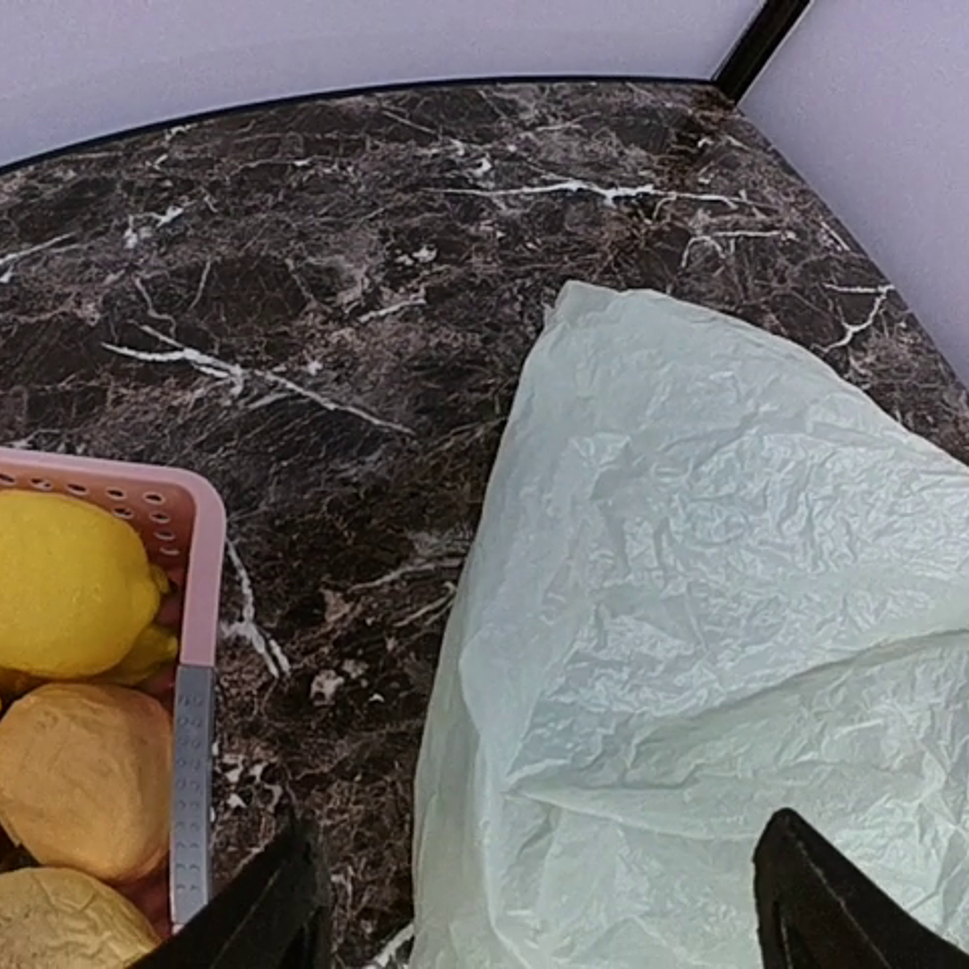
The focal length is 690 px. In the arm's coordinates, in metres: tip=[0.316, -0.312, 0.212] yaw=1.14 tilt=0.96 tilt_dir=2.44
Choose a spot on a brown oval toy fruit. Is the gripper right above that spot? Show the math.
Brown oval toy fruit: at (77, 751)
Going straight down, the gripper lands at: (369, 833)
Gap right in the picture ≈ -0.106 m
Gap up in the picture ≈ 0.014 m
Picture right, in the arm's axes = (cos(yaw), sin(yaw)) = (cos(1.14), sin(1.14)) = (0.418, 0.909)
Picture up, in the arm's axes = (-sin(yaw), cos(yaw)) = (-0.909, 0.418)
Move = gap right × picture right + gap up × picture up = -0.106 × (0.418, 0.909) + 0.014 × (-0.909, 0.418) = (-0.057, -0.091) m
Goal = tip + move = (0.316, -0.312) + (-0.057, -0.091) = (0.259, -0.403) m
Distance to move = √((-0.057)² + (-0.091)²) = 0.107 m
Lined up (within 0.02 m)? 0.107 ≥ 0.02, so no
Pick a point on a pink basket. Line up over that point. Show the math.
Pink basket: at (172, 505)
Going straight down, the gripper lands at: (369, 833)
Gap right in the picture ≈ -0.088 m
Gap up in the picture ≈ 0.103 m
Picture right, in the arm's axes = (cos(yaw), sin(yaw)) = (cos(1.14), sin(1.14)) = (0.418, 0.909)
Picture up, in the arm's axes = (-sin(yaw), cos(yaw)) = (-0.909, 0.418)
Move = gap right × picture right + gap up × picture up = -0.088 × (0.418, 0.909) + 0.103 × (-0.909, 0.418) = (-0.130, -0.037) m
Goal = tip + move = (0.316, -0.312) + (-0.130, -0.037) = (0.186, -0.349) m
Distance to move = √((-0.130)² + (-0.037)²) = 0.135 m
Lined up to begin with (within 0.02 m)? 0.135 ≥ 0.02, so no
